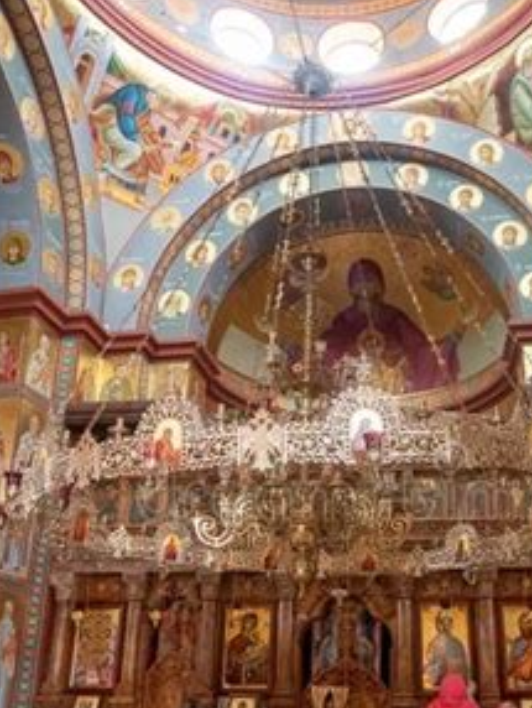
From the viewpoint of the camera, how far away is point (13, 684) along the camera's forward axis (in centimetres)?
823

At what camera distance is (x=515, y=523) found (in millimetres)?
5619

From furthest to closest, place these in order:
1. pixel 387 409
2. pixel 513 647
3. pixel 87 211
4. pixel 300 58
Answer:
pixel 300 58, pixel 87 211, pixel 513 647, pixel 387 409

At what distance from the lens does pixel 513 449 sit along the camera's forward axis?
16.8 feet

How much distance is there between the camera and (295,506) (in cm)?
497

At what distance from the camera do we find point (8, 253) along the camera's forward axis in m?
10.6

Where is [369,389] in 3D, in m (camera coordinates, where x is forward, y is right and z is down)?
(5.38, 0.82, 0.31)

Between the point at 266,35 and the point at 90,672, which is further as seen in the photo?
the point at 266,35

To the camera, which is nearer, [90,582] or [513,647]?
[513,647]

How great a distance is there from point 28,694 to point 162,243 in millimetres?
6874

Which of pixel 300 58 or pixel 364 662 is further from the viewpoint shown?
pixel 300 58

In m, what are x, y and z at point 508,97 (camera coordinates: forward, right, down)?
(11.25, 3.81, -3.84)

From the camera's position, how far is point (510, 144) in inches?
440

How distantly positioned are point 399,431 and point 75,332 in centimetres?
660

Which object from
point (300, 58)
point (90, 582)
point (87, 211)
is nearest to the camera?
point (90, 582)

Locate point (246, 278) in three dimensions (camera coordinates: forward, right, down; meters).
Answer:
(13.22, -0.27, -1.23)

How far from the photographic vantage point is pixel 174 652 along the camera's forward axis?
8634mm

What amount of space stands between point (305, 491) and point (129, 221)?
8002mm

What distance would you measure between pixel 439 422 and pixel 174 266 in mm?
7255

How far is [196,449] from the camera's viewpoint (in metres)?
5.73

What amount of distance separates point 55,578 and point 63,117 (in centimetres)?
643

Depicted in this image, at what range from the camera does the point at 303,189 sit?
12198mm

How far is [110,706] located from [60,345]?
16.6 ft
